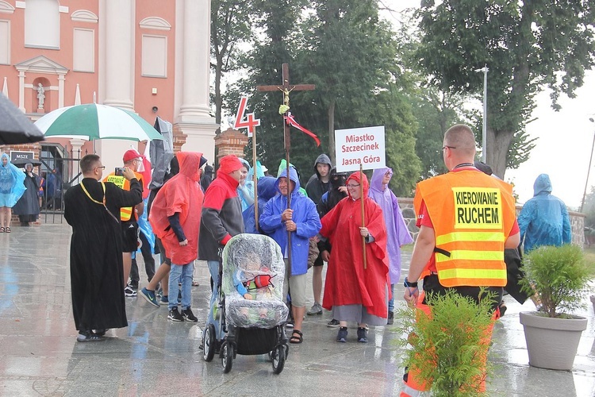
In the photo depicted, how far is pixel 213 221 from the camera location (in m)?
7.96

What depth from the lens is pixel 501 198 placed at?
17.4ft

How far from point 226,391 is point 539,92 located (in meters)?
31.2

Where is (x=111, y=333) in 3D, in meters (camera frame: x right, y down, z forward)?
(-1.95, 1.42, 8.37)

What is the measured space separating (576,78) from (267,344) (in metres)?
31.1

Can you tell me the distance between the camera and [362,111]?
46.7 metres

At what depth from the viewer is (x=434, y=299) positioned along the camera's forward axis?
490cm

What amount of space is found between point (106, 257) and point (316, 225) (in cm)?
214

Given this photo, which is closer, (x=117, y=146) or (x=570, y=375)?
(x=570, y=375)

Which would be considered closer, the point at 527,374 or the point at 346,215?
the point at 527,374

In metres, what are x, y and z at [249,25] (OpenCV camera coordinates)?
(-3.09, -11.12, 51.31)

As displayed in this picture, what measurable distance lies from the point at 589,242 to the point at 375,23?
59.2ft

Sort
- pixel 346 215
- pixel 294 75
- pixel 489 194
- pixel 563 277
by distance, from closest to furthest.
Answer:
pixel 489 194
pixel 563 277
pixel 346 215
pixel 294 75

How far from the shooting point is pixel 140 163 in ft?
37.2

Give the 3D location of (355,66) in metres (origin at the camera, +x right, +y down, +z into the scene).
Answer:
(3.35, -7.70, 46.41)

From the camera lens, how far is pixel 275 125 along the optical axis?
48.0 metres

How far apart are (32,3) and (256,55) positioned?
655 inches

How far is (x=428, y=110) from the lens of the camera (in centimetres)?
6894

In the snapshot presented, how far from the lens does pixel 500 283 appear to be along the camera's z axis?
205 inches

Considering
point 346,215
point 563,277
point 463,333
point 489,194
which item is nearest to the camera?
point 463,333

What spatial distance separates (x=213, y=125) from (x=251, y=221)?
2599 centimetres

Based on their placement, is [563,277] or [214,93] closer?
[563,277]

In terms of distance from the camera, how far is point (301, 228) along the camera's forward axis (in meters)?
8.19
